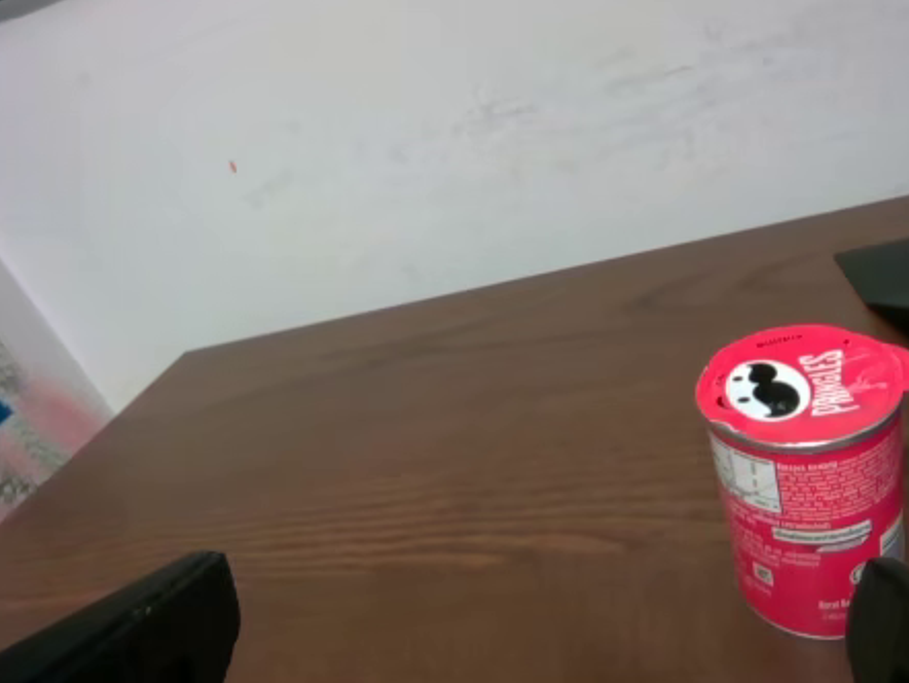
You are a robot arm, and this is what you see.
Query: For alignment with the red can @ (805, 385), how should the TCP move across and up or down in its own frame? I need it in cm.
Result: 9.5 centimeters to the right; 4.2 centimeters down
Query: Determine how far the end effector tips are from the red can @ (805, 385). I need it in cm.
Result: roughly 17.1 centimeters
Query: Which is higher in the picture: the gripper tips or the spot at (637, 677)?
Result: the gripper tips
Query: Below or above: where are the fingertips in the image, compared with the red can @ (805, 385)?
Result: below
